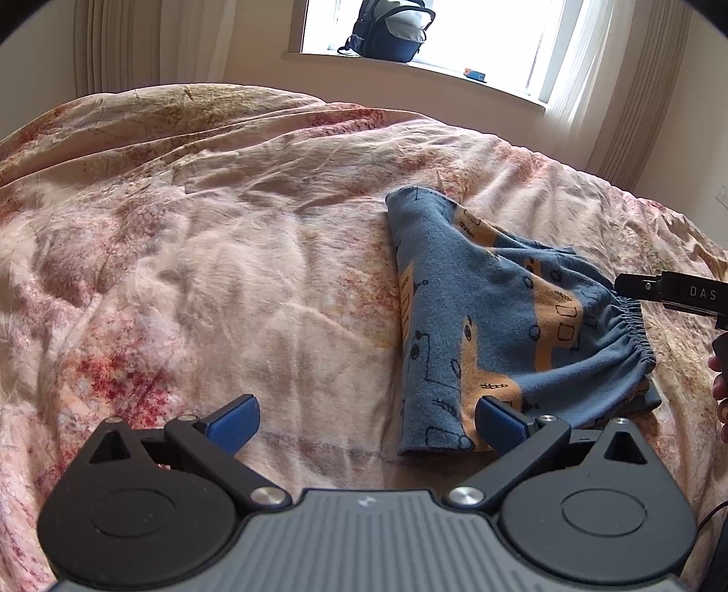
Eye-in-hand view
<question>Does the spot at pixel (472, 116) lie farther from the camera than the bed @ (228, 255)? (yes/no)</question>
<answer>Yes</answer>
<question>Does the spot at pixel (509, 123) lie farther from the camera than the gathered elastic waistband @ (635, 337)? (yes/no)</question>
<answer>Yes</answer>
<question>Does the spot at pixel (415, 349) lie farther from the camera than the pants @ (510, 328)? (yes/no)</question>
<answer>No</answer>
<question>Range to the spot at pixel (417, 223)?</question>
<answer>22.9 cm</answer>
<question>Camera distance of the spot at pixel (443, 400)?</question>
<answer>15.1 cm</answer>
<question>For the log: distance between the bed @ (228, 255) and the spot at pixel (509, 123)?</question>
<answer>171.2 cm</answer>
